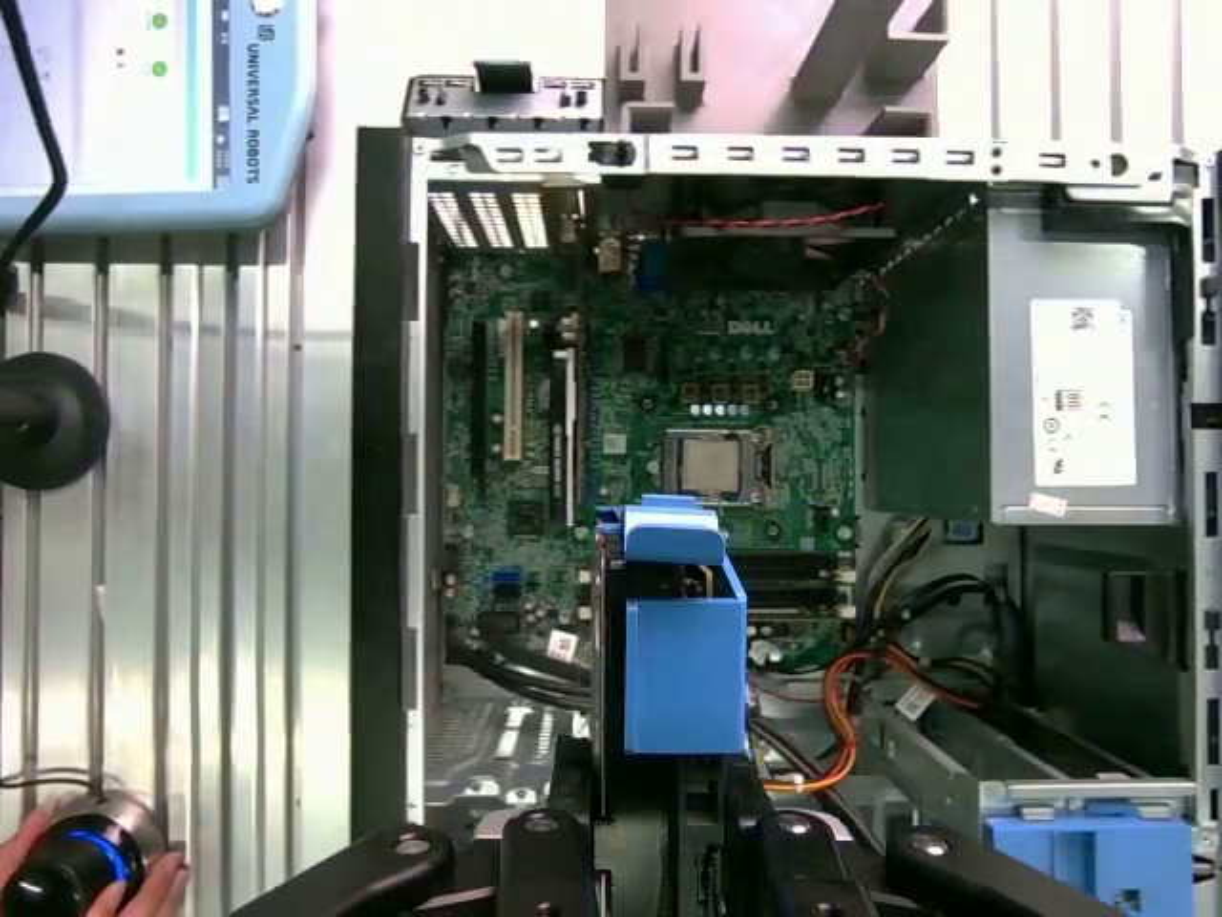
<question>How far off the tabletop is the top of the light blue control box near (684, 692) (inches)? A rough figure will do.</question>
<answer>13 inches.</answer>
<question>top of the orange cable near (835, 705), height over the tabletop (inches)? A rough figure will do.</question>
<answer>4 inches.</answer>
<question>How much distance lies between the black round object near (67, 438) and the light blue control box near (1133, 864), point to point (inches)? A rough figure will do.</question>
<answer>23 inches.</answer>
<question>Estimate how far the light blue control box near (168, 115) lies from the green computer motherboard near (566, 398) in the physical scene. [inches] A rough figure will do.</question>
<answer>11 inches.</answer>
